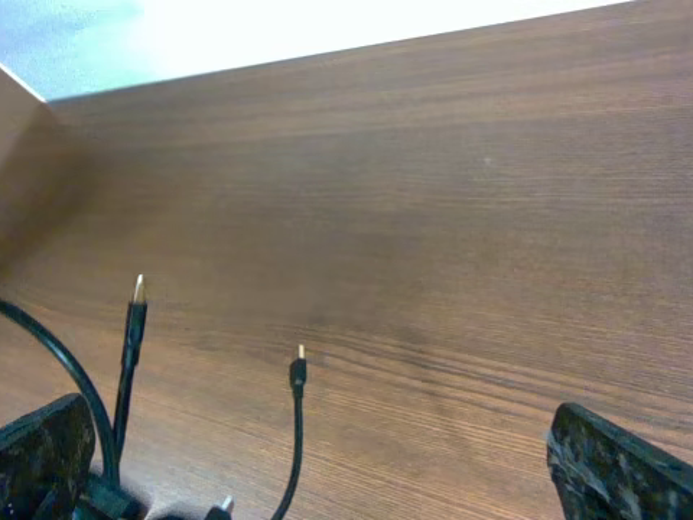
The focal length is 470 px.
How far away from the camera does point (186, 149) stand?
64.8 centimetres

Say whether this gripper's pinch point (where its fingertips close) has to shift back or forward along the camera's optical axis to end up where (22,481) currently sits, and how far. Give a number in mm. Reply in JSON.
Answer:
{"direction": "back", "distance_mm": 24}

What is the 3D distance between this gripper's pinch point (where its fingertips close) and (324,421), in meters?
0.307

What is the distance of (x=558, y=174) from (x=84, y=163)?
2.295 ft

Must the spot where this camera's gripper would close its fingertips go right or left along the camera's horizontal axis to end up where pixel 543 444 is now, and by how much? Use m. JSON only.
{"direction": "right", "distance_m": 0.137}

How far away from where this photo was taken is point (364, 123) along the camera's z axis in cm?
53.8

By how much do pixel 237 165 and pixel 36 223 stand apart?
37.4 centimetres

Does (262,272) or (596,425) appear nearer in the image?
(596,425)

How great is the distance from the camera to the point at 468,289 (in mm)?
395

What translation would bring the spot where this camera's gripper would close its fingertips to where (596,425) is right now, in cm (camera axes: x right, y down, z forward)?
(4.8, -0.6, -1.3)

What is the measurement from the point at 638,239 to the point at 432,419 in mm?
208

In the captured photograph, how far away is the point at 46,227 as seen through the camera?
2.279 ft

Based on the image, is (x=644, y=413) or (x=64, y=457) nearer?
(x=64, y=457)

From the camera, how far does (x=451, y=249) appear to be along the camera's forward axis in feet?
1.373

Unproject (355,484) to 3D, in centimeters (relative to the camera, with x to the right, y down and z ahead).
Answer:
(0.7, 16.9, 35.3)

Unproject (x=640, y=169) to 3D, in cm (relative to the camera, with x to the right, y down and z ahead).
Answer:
(23.9, -7.3, 38.9)

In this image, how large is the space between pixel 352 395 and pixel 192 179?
37.5 centimetres

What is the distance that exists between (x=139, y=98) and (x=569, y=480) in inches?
33.59

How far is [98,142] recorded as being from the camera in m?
0.759

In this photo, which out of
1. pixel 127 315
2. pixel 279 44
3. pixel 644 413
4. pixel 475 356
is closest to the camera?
pixel 644 413

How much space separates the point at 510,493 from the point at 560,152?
285 millimetres

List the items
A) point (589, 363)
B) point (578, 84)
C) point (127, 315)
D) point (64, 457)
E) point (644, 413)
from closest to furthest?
point (64, 457) → point (644, 413) → point (589, 363) → point (578, 84) → point (127, 315)

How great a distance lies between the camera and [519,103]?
0.467 metres

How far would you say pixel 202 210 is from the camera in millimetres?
572

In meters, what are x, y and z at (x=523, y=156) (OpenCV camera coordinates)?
(0.162, -0.095, 0.436)

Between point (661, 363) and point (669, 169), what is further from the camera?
point (669, 169)

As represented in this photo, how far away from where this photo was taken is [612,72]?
0.443 metres
